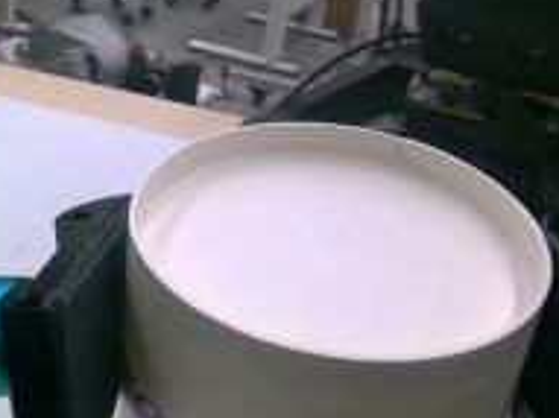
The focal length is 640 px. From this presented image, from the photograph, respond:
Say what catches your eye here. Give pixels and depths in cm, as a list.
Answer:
- cup (338, 252): 8.8 cm

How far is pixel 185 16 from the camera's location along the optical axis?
3222 mm

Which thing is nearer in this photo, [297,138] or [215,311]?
[215,311]

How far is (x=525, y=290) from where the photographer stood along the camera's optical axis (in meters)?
0.085

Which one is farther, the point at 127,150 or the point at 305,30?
the point at 305,30

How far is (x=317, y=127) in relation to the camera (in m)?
0.107

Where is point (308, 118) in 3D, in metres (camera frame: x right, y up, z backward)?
(0.009, 0.027, -0.195)

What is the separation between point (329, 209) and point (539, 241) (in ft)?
0.097

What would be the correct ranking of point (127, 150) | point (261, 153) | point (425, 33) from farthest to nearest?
point (127, 150) > point (425, 33) > point (261, 153)

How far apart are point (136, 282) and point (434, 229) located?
0.143ft

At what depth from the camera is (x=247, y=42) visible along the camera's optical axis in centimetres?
299.3

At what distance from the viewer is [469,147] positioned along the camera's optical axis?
180 mm

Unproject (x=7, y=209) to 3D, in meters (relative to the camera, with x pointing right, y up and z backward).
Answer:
(-0.159, 0.000, -0.364)

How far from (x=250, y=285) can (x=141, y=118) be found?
46.9 centimetres

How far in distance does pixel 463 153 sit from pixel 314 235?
0.339 feet

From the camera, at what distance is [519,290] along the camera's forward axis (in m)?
0.085

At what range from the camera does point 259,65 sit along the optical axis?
2.625 meters

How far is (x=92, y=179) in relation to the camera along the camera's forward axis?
1.344 ft
